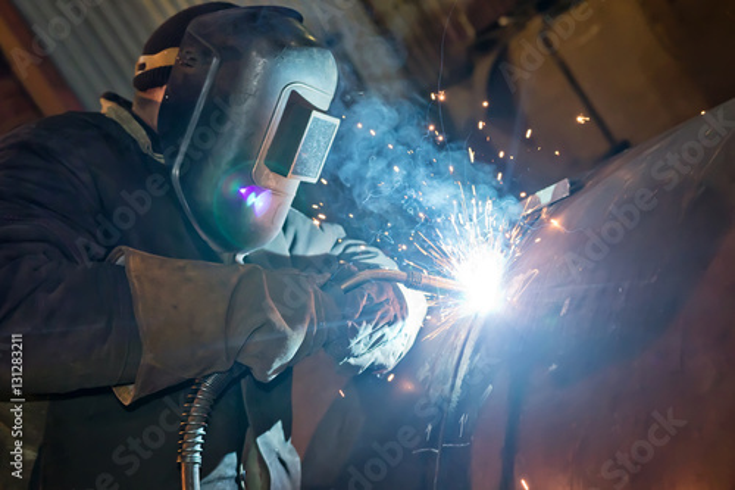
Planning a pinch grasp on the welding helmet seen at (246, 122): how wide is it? The welding helmet seen at (246, 122): about 24.1 cm.
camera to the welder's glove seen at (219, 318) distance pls It's 77.9 cm away.
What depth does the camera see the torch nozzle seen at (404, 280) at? I'd say 90.9 cm.
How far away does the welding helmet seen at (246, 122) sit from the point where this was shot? 94.6 cm.
